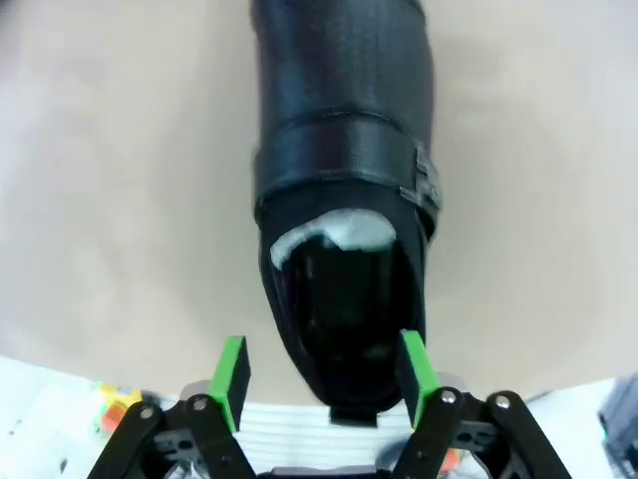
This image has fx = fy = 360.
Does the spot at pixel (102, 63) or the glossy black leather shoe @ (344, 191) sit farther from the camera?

I'd go with the spot at pixel (102, 63).

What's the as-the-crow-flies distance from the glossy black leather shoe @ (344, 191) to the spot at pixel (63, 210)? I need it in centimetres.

Roughly 25.0 centimetres.

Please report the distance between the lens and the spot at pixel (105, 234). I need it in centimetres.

Its depth is about 24.5 centimetres.

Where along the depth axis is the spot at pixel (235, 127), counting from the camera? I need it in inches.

7.9 inches, roughly.

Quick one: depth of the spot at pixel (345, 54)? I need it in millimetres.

The camera is 125 millimetres from the spot at pixel (345, 54).

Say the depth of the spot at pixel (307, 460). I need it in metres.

Close to 0.566 metres.

